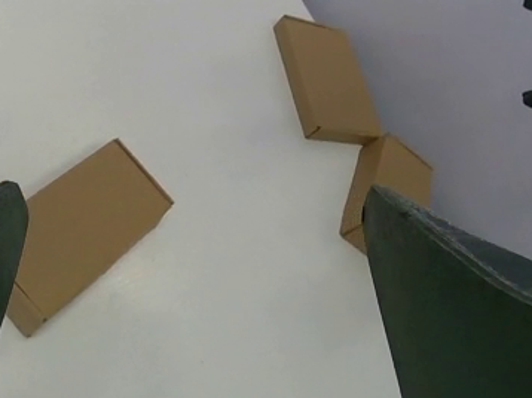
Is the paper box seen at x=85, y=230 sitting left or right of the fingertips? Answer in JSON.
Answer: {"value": "left"}
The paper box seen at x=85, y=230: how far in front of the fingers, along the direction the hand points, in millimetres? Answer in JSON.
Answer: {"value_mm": 178}
